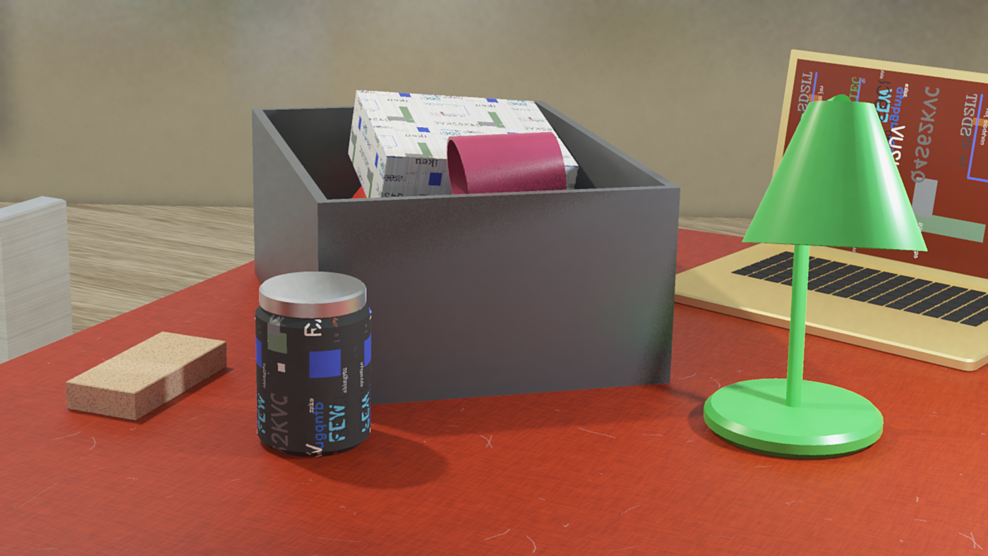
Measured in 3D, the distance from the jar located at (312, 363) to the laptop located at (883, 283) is 70 cm.
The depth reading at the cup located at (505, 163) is 144 cm.
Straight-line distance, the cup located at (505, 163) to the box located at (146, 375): 34 cm.
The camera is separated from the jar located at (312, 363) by 125 cm.
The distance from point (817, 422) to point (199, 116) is 403 cm.
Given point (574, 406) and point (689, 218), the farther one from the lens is point (689, 218).
